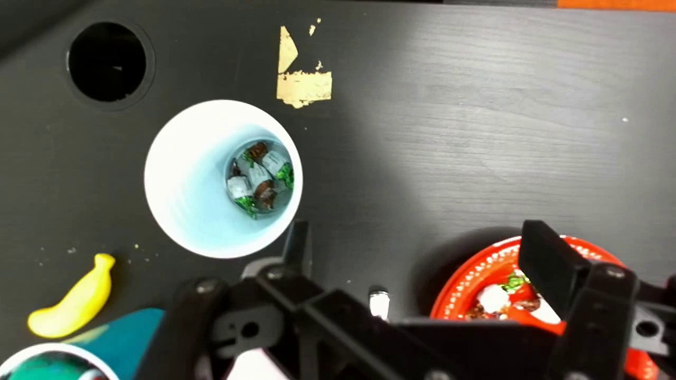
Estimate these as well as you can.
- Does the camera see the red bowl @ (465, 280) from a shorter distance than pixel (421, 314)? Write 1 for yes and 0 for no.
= 1
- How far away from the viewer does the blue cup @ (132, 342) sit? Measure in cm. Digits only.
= 29.3
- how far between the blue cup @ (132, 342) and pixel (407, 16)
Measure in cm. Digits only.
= 35.1
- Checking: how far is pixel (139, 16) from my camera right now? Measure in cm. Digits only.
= 35.2
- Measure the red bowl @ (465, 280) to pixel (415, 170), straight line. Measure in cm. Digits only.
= 10.5
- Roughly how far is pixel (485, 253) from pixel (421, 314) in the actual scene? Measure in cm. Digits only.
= 9.3
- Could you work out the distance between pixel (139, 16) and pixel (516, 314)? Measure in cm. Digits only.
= 43.5
